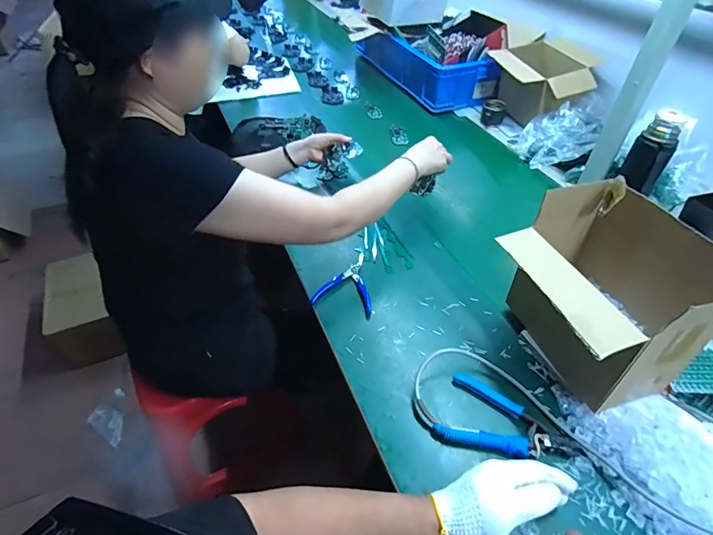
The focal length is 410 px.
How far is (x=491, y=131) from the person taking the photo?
124.0 cm

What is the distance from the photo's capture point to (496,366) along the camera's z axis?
0.655 meters

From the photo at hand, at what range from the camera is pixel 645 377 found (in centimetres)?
54.5

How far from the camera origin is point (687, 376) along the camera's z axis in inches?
23.39

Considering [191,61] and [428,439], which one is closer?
[428,439]

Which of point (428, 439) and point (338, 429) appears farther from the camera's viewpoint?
point (338, 429)

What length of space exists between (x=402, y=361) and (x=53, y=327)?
1.190m

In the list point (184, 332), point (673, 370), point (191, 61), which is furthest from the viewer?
point (184, 332)

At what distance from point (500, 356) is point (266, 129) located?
819 mm

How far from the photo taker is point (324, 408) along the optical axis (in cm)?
93.0

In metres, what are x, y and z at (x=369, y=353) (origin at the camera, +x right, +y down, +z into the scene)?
(0.021, 0.140, 0.673)

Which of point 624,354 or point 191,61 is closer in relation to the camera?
point 624,354

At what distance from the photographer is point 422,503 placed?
0.463m

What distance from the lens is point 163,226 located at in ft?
2.367

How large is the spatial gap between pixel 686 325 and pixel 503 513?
0.298 meters

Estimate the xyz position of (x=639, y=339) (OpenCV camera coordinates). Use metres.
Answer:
(0.320, 0.081, 0.468)

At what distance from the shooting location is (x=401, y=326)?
0.708m

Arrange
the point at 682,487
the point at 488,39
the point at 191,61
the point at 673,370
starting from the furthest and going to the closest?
the point at 488,39 > the point at 191,61 > the point at 673,370 > the point at 682,487

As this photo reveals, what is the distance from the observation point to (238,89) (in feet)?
4.501

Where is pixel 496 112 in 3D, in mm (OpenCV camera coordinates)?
(406, -450, 1200)

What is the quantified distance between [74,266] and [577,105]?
1605mm

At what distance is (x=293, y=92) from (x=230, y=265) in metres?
0.803

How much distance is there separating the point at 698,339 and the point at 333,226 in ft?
1.707
